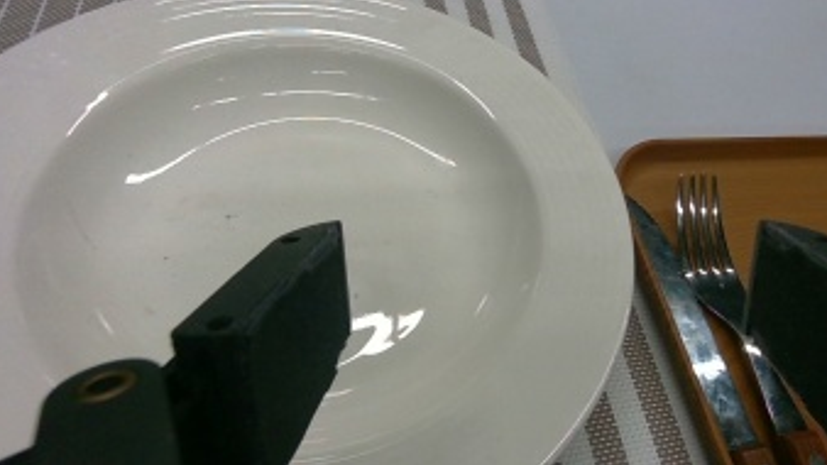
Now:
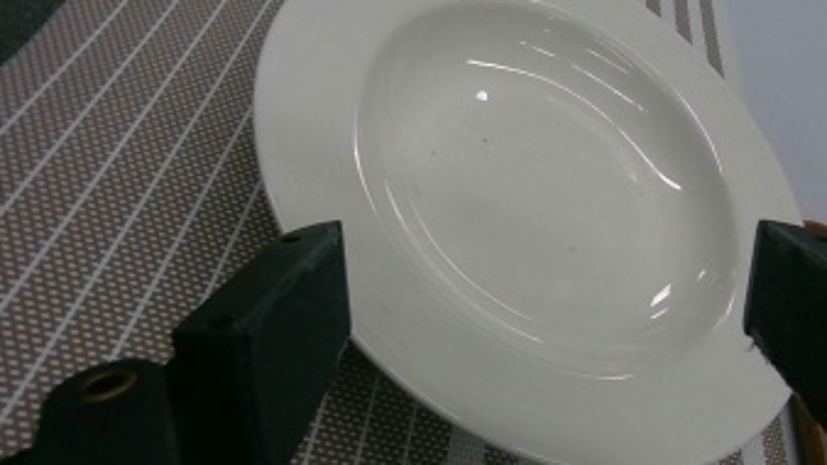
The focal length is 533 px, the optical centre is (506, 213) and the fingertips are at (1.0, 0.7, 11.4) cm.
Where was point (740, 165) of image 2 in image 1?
[527, 122]
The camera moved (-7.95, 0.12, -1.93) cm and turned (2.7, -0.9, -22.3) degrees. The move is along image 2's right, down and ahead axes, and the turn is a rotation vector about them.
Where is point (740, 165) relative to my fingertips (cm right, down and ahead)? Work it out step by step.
Match in image 1: (527, 122)
Lens distortion: small
Corrected for the turn = (527, 122) rotated by (-2.7, 0.9, 22.3) degrees = (563, 163)
Shift in x = 563 - 740 = -177 px
Pixels from centre = 563 - 506 = 57 px
Depth = (focal length × move right - pixels from centre × move ahead) / shift = (533 × (-7.95) - 57 × (-1.93)) / (-177) = (-4237.35 - (-110.01)) / (-177) = -4127.34 / (-177) = 23.3 cm
Right of the camera = (x - centre x) × depth / focal length = (740 - 506) × 23.3 / 533 = 10.2 cm
Down from the camera = (y - centre y) × depth / focal length = (165 - 213) × 23.3 / 533 = -2.1 cm
Offset = (right, down, depth) - fingertips = (10.2, -2.1, 23.3) - (1.0, 0.7, 11.4) = (9.2, -2.8, 11.9) cm
Is that point where the fingertips would close? no
